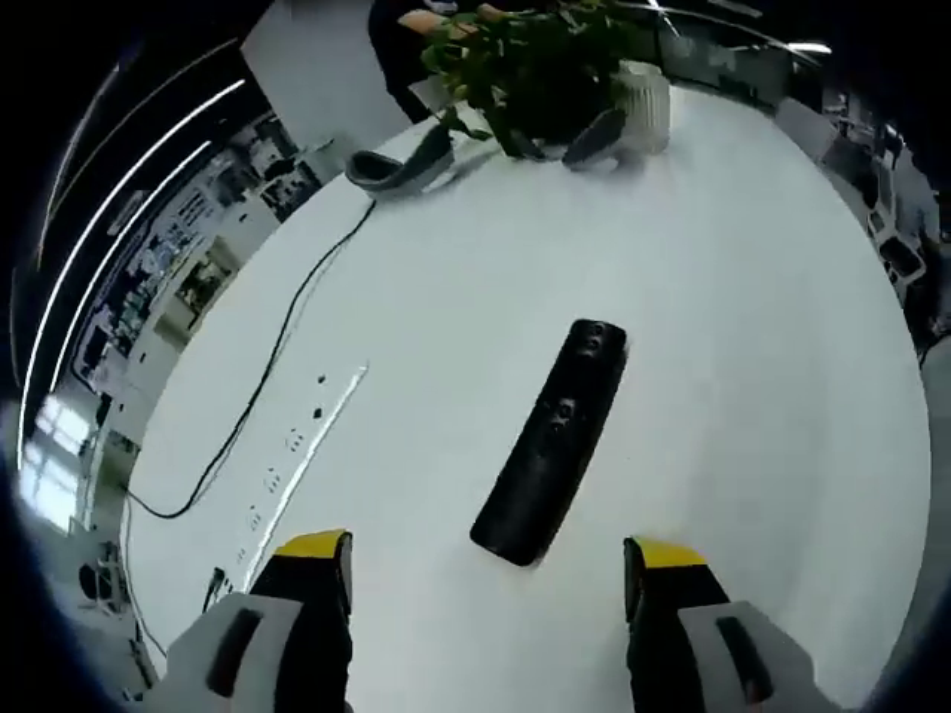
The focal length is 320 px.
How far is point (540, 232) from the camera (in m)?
0.274
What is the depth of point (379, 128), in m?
1.694
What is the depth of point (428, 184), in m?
0.379
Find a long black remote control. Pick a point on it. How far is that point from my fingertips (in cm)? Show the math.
Where the fingertips would meet: pixel (485, 502), depth ≈ 12.4 cm
Long black remote control: pixel (526, 505), depth ≈ 15.4 cm
Forward = object depth − fingertip depth = 15.4 − 12.4 = 3.0 cm
Right of the fingertips ≈ 2.1 cm
Down from the fingertips ≈ 1.4 cm
Total distance = √(forward² + right² + down²) = √(3.0² + 2.1² + 1.4²) = 3.9 cm
